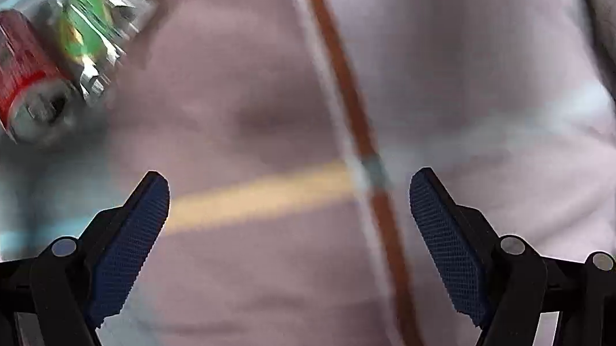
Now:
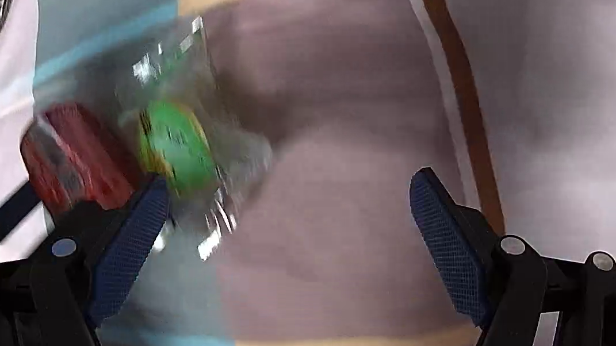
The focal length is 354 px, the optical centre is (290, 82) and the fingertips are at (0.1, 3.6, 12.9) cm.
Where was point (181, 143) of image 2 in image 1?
[87, 10]
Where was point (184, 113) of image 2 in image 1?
out of view
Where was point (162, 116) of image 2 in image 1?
out of view
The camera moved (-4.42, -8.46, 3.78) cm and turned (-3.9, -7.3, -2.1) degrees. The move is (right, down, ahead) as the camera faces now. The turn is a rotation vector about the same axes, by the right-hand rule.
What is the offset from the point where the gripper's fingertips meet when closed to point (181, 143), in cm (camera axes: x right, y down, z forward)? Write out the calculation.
Same point in image 1: (87, 10)
Lens distortion: too large to triangulate
Depth ≈ 15.0 cm
Right of the camera ≈ -4.8 cm
Down from the camera ≈ 2.7 cm
From the fingertips = (right, down, depth) − fingertips = (-4.8, 2.7, 15.0) − (0.1, 3.6, 12.9) = (-4.9, -0.9, 2.1) cm
Is that point where the fingertips would close? no
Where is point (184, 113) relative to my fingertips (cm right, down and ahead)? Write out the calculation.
Same point in image 1: out of view, so can't triangulate
Depth ≈ 14.8 cm
Right of the camera ≈ -4.6 cm
Down from the camera ≈ 1.4 cm
From the fingertips = (right, down, depth) − fingertips = (-4.6, 1.4, 14.8) − (0.1, 3.6, 12.9) = (-4.7, -2.2, 1.9) cm
Is that point where the fingertips would close? no
